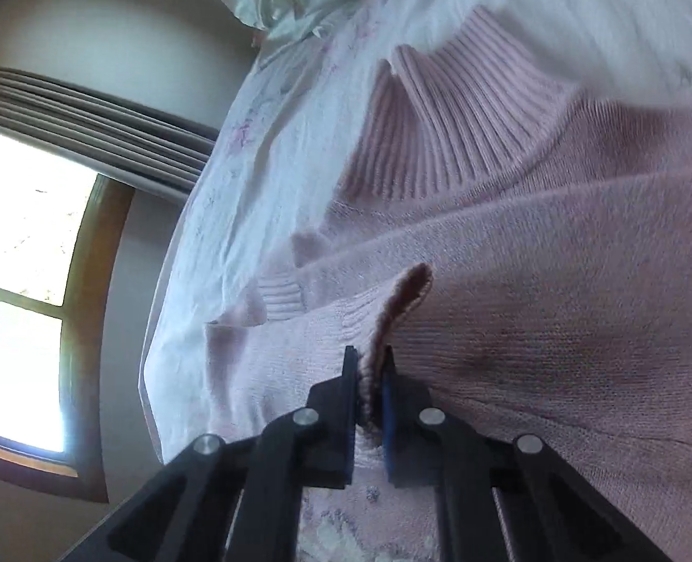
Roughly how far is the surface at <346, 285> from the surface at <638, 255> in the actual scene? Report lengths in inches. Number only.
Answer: 7.6
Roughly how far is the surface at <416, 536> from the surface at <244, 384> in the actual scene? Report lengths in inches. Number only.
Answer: 8.4
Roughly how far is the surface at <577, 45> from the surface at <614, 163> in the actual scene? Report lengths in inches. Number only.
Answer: 4.1
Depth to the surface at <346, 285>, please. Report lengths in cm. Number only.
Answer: 23.9
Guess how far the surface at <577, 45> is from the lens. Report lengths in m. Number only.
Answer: 0.121
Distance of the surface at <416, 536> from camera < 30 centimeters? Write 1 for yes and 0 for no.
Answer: 1
